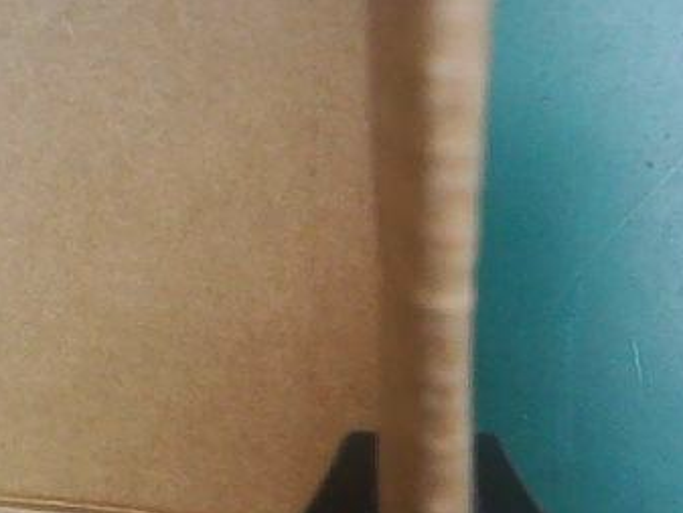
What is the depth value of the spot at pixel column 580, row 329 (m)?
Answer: 0.284
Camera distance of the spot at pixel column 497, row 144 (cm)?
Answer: 29.9
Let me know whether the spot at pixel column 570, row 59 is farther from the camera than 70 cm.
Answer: No
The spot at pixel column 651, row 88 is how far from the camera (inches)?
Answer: 11.3
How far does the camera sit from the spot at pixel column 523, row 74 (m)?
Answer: 0.299
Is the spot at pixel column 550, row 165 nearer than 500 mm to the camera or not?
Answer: Yes
